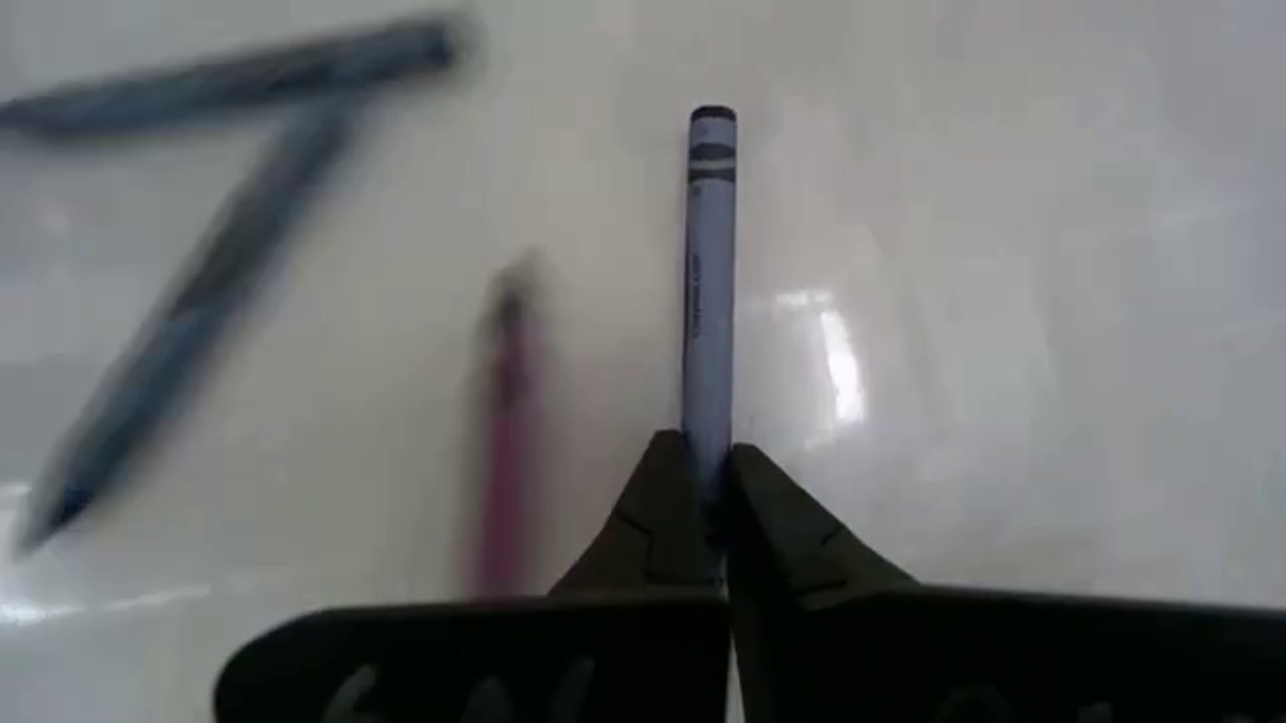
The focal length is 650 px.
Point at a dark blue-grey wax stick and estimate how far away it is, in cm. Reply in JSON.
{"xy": [712, 133], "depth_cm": 10.5}
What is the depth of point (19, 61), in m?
0.113
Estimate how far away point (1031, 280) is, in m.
0.114
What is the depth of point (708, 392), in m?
0.102
